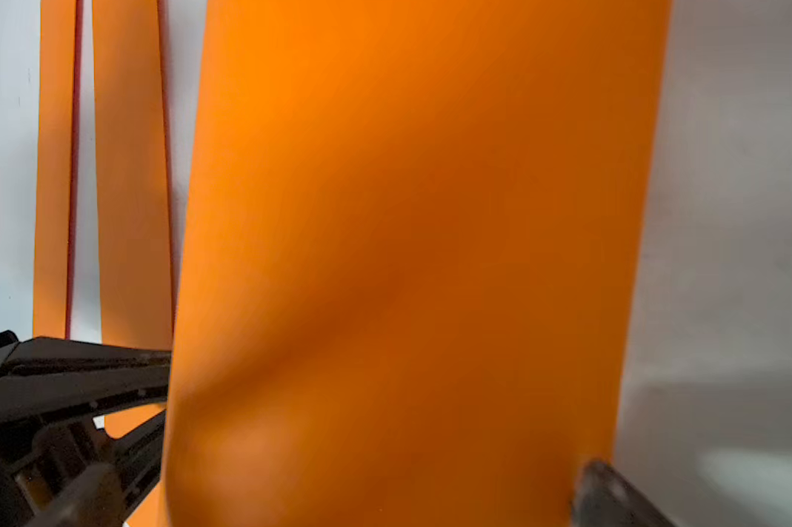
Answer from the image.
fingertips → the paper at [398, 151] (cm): 6.1
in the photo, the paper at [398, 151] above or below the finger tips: above
